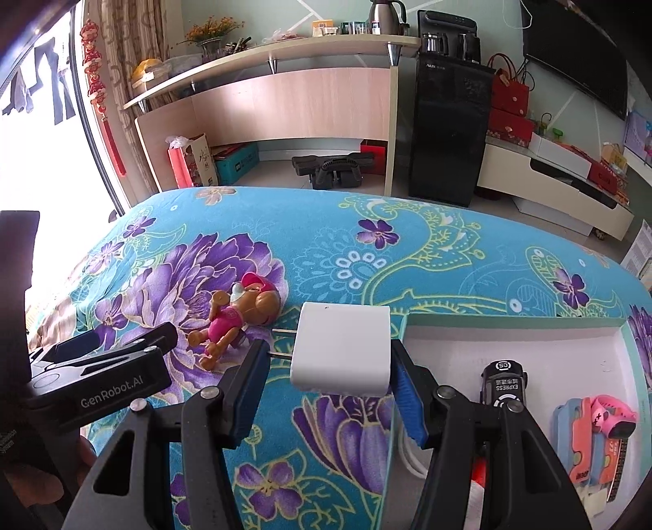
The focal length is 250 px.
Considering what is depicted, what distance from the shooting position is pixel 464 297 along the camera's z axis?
19.3cm

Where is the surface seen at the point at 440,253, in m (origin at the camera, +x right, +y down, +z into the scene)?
(0.114, -0.027, 0.227)

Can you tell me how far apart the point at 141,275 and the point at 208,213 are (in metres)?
0.128

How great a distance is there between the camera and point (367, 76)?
87.6 cm

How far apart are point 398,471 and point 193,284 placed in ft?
0.785

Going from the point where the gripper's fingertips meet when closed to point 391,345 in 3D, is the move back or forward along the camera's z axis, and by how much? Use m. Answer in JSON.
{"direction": "back", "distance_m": 0.022}

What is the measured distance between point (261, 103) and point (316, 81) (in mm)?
337

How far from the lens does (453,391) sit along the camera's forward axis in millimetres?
71

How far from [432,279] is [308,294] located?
110 millimetres

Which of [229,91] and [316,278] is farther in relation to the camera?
[229,91]

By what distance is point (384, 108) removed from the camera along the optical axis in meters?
0.987

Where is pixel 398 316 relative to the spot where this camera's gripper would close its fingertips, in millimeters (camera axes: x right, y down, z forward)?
(57, -8, 61)

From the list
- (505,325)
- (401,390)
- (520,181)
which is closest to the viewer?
(401,390)

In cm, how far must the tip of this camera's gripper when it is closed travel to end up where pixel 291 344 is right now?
6.0

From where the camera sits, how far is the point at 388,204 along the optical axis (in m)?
0.285

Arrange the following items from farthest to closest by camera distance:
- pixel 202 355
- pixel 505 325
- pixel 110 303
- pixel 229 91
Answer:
pixel 229 91 → pixel 110 303 → pixel 202 355 → pixel 505 325

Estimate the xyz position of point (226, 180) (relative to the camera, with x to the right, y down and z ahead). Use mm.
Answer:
(-588, -600, 1331)

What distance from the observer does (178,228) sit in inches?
11.85

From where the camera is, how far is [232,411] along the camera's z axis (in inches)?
2.65

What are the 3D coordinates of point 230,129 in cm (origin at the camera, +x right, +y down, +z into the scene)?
(-57.5, -92.0, 124.3)

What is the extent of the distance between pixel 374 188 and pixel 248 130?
2.705 ft

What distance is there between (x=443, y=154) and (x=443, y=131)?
112 millimetres

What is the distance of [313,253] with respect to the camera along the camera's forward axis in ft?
0.792

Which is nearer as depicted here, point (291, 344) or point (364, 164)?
point (291, 344)

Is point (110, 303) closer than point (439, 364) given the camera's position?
No

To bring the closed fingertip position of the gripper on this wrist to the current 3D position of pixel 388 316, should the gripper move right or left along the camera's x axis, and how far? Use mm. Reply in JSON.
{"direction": "right", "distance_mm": 28}

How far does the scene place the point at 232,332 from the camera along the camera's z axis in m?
0.161
